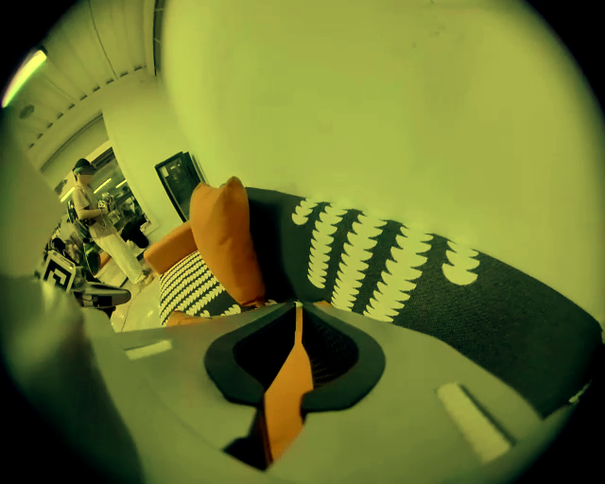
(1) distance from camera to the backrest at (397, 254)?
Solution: ~15.0 cm
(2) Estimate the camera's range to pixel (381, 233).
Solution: ~16.5 cm
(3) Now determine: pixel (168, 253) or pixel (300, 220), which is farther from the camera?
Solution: pixel (168, 253)
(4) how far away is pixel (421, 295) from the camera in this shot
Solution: ~13.2 cm
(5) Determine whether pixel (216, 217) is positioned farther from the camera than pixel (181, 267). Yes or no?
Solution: no
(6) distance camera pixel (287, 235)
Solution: ~30.2 cm
